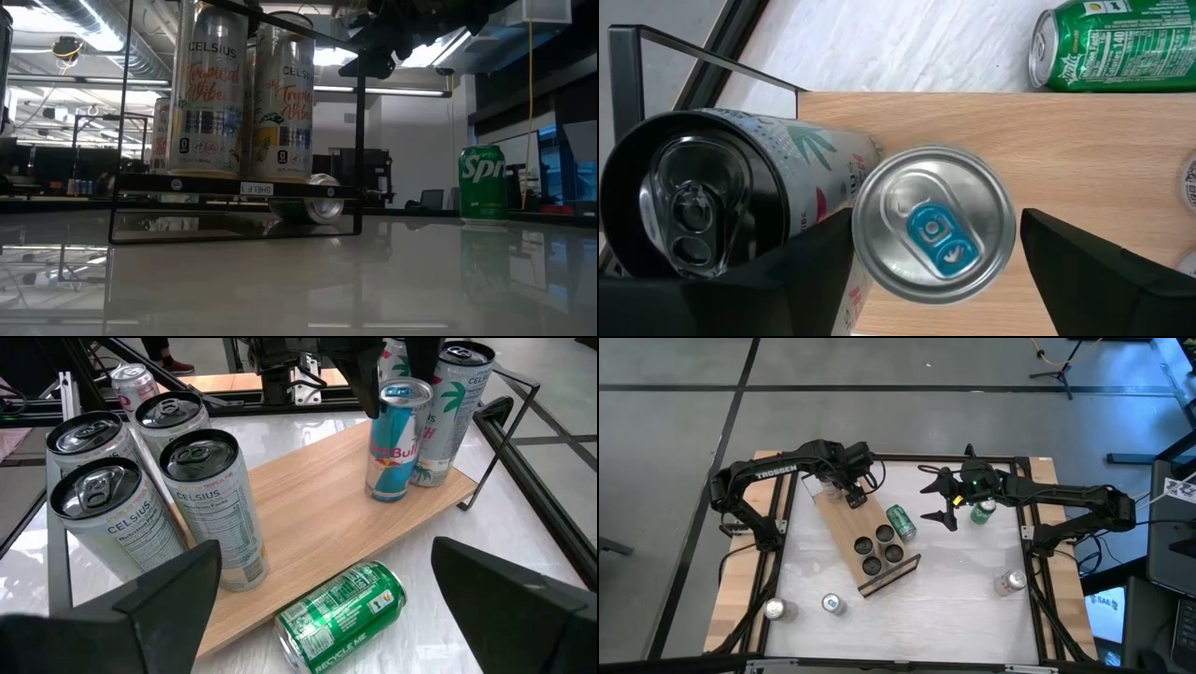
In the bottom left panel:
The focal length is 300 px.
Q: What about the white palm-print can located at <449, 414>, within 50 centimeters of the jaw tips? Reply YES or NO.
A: YES
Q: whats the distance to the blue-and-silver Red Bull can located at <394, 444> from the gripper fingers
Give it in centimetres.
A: 22.1
